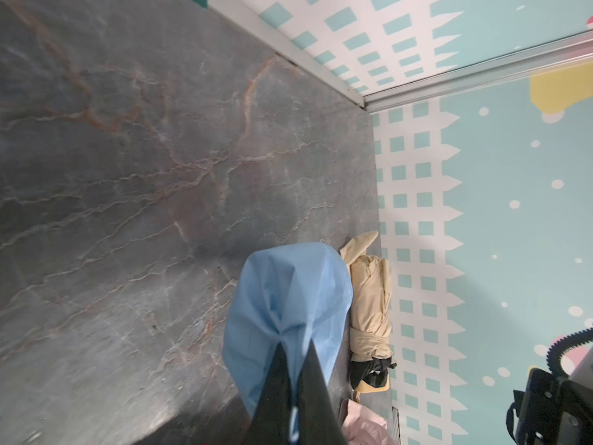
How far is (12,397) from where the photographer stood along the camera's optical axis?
8.5 cm

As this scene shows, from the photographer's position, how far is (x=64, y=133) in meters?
0.097

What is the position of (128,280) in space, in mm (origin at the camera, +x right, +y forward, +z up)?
(-80, 117, -25)

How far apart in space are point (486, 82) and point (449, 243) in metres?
0.294

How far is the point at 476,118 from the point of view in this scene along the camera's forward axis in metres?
0.477

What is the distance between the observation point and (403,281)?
0.600 metres

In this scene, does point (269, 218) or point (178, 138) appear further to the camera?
point (269, 218)

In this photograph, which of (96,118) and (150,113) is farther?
(150,113)

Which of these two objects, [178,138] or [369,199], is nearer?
[178,138]

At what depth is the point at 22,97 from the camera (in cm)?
8.6

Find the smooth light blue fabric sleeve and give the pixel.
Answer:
[279,293]

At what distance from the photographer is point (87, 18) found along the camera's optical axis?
0.103 metres

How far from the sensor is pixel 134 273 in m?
0.119

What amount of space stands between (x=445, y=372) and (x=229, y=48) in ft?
2.368

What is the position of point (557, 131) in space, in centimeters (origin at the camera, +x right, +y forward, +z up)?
(44.4, 42.6, 14.4)

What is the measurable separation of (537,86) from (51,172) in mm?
641

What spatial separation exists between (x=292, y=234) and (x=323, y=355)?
150mm

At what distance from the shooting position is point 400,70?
1.414 ft
